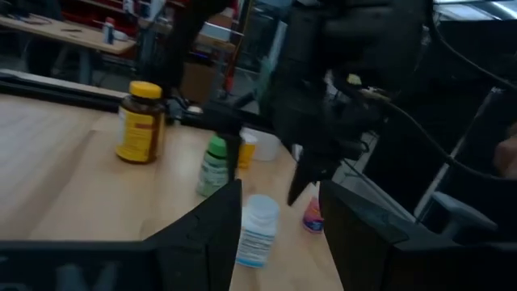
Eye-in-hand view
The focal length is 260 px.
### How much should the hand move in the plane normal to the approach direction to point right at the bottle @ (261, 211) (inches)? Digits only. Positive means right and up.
(-0.4, -4.7)

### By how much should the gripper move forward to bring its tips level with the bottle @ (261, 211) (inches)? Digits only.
6.6

